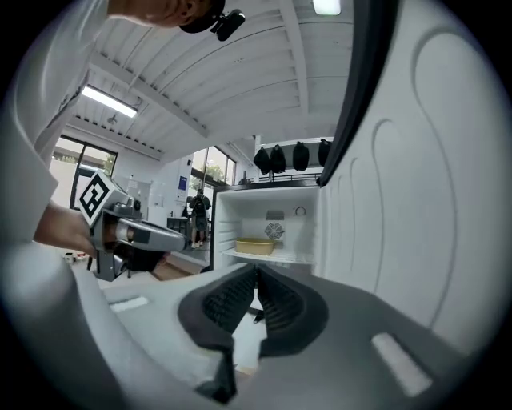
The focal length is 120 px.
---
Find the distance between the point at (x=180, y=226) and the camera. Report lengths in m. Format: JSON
{"value_m": 3.48}
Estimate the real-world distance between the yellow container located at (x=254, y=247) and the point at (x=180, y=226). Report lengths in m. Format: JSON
{"value_m": 3.90}
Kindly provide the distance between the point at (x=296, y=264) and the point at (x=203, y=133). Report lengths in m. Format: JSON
{"value_m": 2.80}
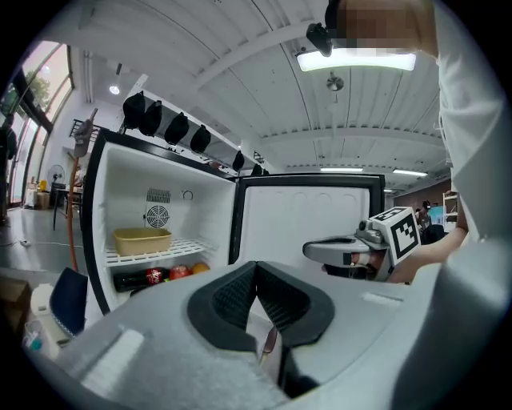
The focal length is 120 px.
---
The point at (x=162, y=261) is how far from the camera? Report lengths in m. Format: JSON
{"value_m": 0.38}
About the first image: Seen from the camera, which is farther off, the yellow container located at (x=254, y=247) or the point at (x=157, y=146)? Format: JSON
{"value": "point at (x=157, y=146)"}
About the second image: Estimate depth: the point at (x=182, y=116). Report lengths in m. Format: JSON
{"value_m": 0.75}
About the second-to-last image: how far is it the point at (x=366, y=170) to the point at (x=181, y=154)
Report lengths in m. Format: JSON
{"value_m": 3.65}
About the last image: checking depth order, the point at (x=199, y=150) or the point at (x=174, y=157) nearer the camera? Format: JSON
{"value": "point at (x=174, y=157)"}
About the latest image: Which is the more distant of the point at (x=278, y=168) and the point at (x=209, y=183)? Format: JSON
{"value": "point at (x=278, y=168)"}
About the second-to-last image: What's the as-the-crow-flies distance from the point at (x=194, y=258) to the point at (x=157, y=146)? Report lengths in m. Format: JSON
{"value_m": 3.12}
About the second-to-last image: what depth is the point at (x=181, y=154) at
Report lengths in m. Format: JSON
{"value_m": 2.79}
